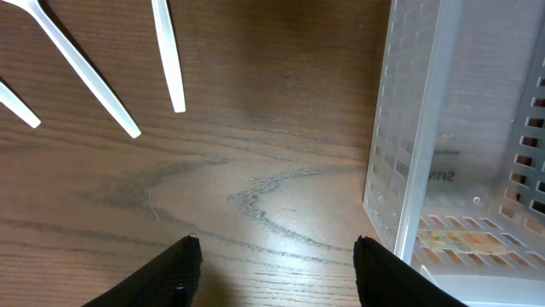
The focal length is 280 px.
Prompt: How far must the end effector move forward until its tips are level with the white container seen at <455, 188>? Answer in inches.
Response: Around 4.4 inches forward.

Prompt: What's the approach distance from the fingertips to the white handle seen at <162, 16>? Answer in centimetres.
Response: 13.4 centimetres forward.

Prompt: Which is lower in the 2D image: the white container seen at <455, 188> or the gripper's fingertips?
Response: The gripper's fingertips are lower in the 2D image.

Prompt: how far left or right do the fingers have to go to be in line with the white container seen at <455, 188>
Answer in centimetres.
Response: It comes to 14.2 centimetres right.

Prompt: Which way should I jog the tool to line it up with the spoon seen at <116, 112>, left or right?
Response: My answer: left.

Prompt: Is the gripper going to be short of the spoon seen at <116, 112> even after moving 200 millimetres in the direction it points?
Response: No.

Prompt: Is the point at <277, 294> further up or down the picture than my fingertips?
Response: The point at <277, 294> is further down in the picture.

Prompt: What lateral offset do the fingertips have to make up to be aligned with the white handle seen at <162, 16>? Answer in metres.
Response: Approximately 0.075 metres left.

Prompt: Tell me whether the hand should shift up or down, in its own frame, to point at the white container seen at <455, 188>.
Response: Go down.

